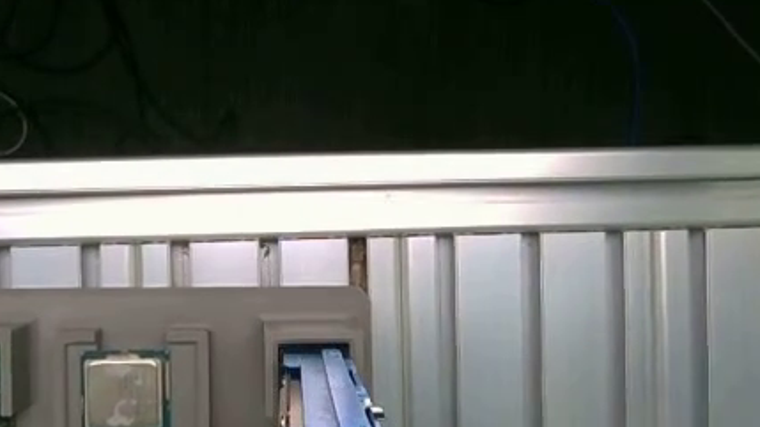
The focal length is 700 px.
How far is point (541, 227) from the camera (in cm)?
32.2
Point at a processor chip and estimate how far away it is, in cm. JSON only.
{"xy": [124, 381], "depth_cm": 29.2}
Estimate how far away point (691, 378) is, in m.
0.327
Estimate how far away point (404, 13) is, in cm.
115.5
